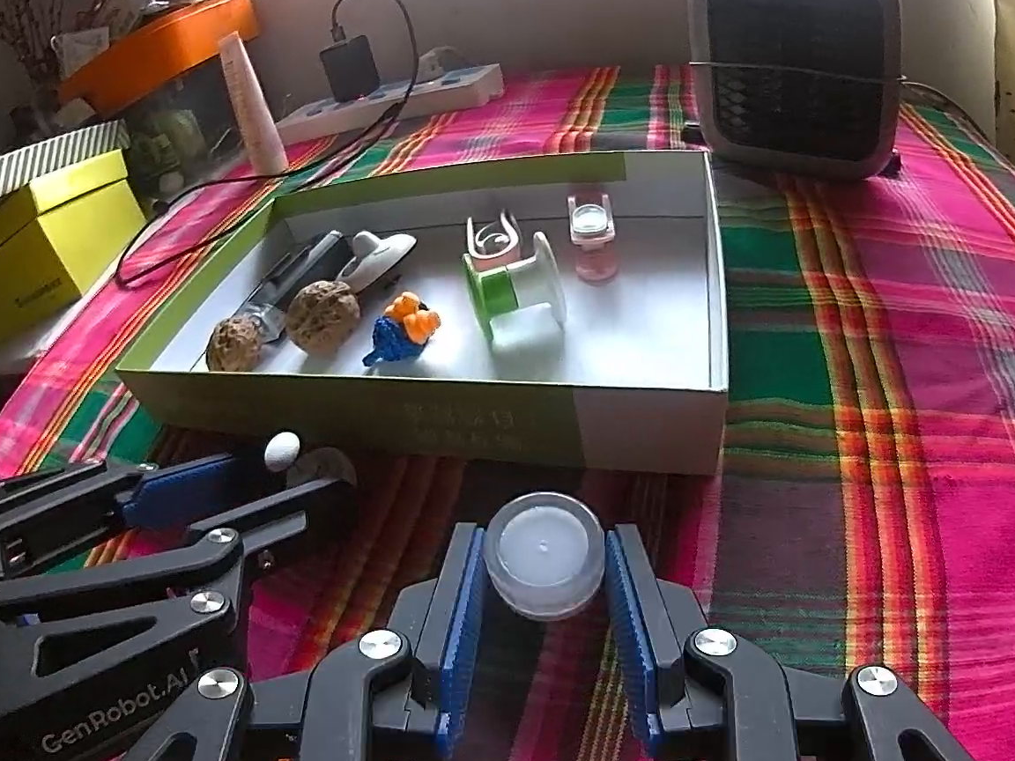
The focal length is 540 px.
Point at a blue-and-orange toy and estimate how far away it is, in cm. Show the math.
Position in the image: (403, 328)
Edges: (376, 319), (420, 354)
Apparent span = sqrt((420 - 376)**2 + (354 - 319)**2) = 56 px
True span ~ 2.1 cm
Depth = focal length * true span / apparent span = 540 * 2.1 / 56 = 20.2 cm
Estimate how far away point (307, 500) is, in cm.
13.5
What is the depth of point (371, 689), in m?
0.07
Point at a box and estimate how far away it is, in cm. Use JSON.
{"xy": [629, 387], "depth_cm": 12.5}
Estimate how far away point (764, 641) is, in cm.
11.4
